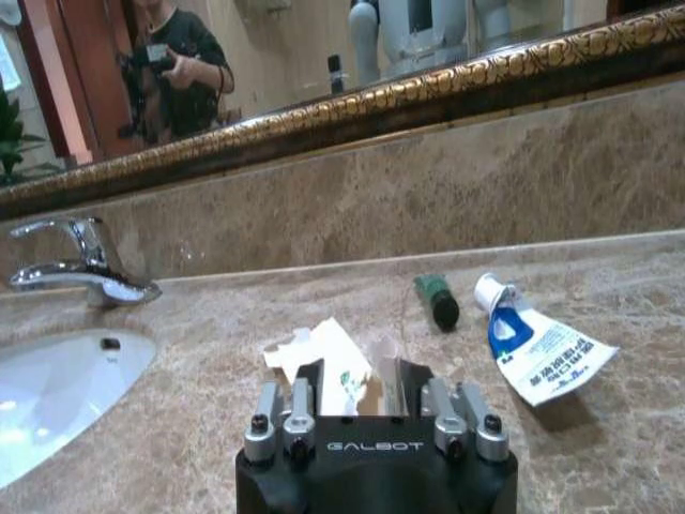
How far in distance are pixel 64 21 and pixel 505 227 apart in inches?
104.51

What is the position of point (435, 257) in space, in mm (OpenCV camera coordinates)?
(122, -9, 472)

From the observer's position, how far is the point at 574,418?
21.5 centimetres

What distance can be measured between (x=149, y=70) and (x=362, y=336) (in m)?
1.51

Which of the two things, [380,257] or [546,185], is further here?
[380,257]

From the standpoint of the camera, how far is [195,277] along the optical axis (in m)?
0.62

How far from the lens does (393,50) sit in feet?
3.84

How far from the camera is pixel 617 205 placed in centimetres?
40.1

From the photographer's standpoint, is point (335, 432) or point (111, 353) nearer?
point (335, 432)

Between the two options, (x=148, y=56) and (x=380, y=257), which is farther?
(x=148, y=56)

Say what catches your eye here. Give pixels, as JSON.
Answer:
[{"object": "paper", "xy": [321, 359]}]

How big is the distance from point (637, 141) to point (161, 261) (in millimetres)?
714

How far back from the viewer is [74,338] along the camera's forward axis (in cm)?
51.4

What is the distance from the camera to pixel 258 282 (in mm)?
536

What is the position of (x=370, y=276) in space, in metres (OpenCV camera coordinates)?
(0.034, 0.011, 0.464)

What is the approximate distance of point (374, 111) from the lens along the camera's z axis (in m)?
0.45

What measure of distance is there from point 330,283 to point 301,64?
2708 millimetres

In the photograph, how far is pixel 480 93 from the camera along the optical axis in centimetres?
41.3
